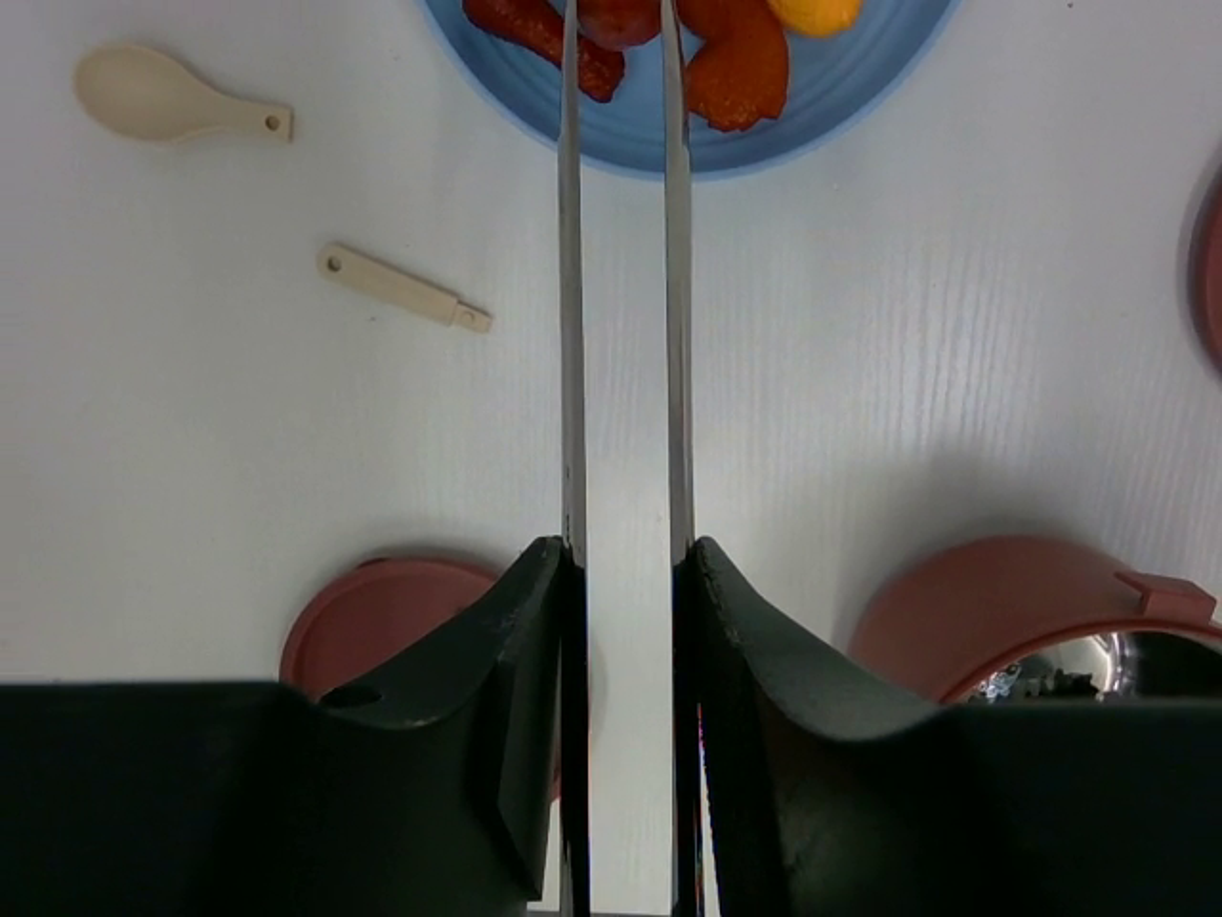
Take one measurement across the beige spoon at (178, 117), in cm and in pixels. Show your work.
Physical size ≈ 2.6 cm
Endpoints: (170, 143), (192, 76)
Size in the image = √((192 − 170)² + (143 − 76)²) = 71 px
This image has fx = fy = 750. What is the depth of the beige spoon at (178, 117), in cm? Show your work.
Distance from the camera = focal length × physical size / size in the image = 750 × 2.6 / 71 = 27.5 cm
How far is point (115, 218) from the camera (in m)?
0.302
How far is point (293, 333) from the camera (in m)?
0.311
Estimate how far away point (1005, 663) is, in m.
0.231
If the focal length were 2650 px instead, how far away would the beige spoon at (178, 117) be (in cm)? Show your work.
Distance from the camera = focal length × physical size / size in the image = 2650 × 2.6 / 71 = 97.0 cm
